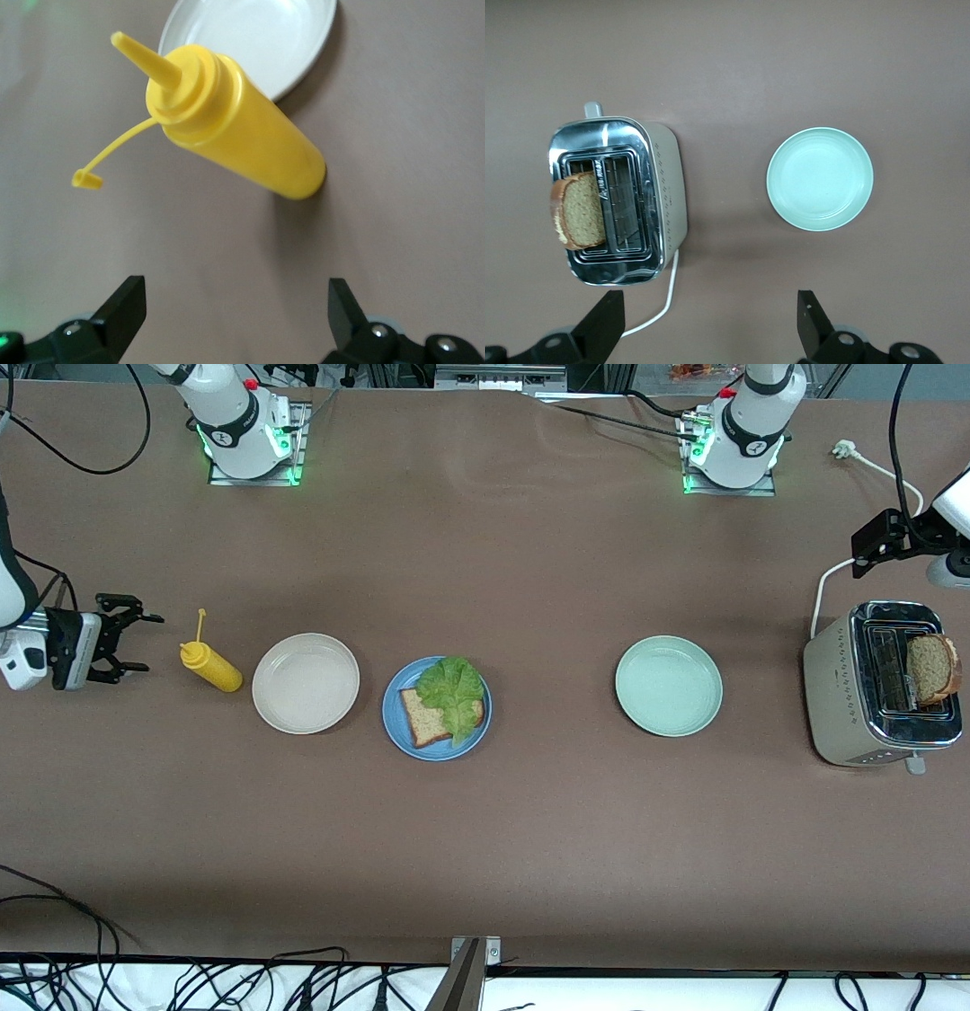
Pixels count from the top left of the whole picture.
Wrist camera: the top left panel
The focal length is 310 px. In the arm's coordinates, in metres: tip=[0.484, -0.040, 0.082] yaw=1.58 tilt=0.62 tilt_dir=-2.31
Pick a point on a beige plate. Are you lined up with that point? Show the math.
Beige plate: at (267, 24)
Where the gripper would land, going straight down: (300, 277)
Offset right in the picture ≈ -0.019 m
Offset up in the picture ≈ 0.237 m
Picture right, in the arm's axes = (cos(yaw), sin(yaw)) = (cos(1.58), sin(1.58)) = (-0.009, 1.000)
Picture up, in the arm's axes = (-sin(yaw), cos(yaw)) = (-1.000, -0.009)
Move = offset right × picture right + offset up × picture up = -0.019 × (-0.009, 1.000) + 0.237 × (-1.000, -0.009) = (-0.237, -0.021) m
Goal = tip + move = (0.484, -0.040) + (-0.237, -0.021) = (0.247, -0.061) m
Distance to move = √((-0.237)² + (-0.021)²) = 0.238 m
Lined up (within 0.02 m)? 0.238 ≥ 0.02, so no
